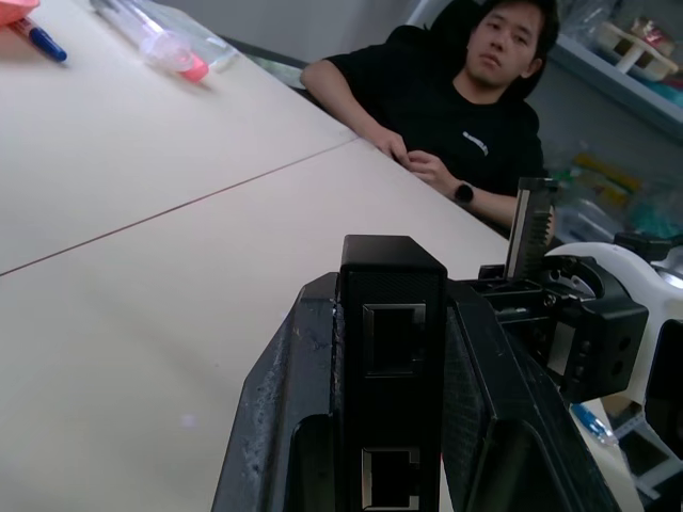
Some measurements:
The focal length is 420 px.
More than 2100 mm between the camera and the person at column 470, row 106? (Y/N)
N.
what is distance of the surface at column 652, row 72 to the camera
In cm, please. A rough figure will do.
124
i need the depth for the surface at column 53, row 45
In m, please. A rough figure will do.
0.32
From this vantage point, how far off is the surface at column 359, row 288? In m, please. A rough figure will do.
0.08
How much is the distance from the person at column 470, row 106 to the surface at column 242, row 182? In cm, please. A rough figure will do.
84
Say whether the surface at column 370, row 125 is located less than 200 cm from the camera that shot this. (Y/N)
Y.
